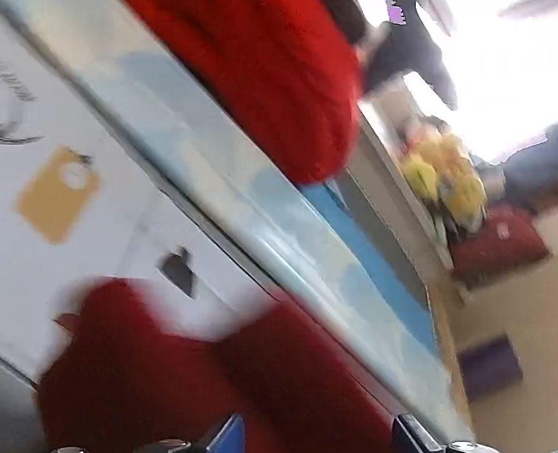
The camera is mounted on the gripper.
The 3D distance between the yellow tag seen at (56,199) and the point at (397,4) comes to 0.795 metres.
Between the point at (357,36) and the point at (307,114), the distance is 0.218 metres.
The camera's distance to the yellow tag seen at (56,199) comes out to 0.454 metres.
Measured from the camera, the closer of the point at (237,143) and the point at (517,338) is the point at (237,143).
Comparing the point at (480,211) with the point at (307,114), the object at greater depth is the point at (480,211).
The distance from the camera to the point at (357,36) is 0.885 metres.
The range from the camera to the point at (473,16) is 1.972 metres.
